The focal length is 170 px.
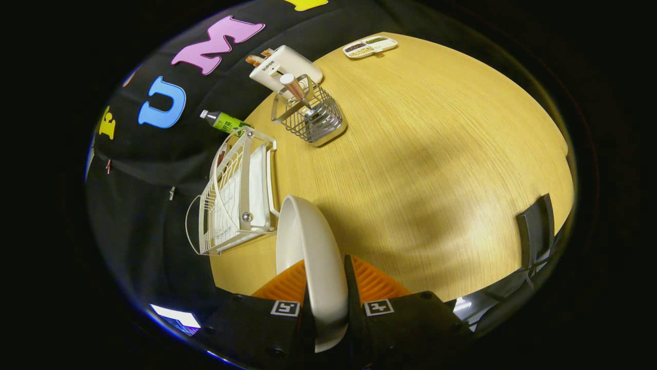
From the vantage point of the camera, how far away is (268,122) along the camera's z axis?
446 mm

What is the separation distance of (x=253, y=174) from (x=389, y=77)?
0.387 m

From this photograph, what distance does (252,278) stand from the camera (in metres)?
0.301

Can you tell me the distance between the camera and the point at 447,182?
14.4 cm

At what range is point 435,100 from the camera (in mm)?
168

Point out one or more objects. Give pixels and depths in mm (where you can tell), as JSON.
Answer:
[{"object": "spoon", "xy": [300, 92]}, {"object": "dish rack", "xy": [236, 192]}, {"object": "green-labelled bottle", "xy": [226, 122], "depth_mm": 412}, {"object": "white box", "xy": [285, 66]}, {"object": "plate", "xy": [310, 257], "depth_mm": 96}, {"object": "wire basket", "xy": [310, 115]}]

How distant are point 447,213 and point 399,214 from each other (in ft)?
0.172

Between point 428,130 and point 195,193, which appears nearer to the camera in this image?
point 428,130

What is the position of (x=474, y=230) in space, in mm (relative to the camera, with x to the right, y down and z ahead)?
(135, 43, 114)

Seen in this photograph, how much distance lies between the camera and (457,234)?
0.124m

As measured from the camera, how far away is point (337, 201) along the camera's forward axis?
0.726ft

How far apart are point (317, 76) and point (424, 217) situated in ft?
1.343

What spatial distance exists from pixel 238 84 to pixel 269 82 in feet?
1.318

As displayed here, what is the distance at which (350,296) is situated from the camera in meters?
0.080

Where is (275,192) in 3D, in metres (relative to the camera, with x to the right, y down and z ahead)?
(-0.111, 0.003, 0.311)

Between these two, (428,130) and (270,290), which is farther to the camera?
(428,130)

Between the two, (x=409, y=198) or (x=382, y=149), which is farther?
(x=382, y=149)

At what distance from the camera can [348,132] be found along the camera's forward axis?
9.63 inches
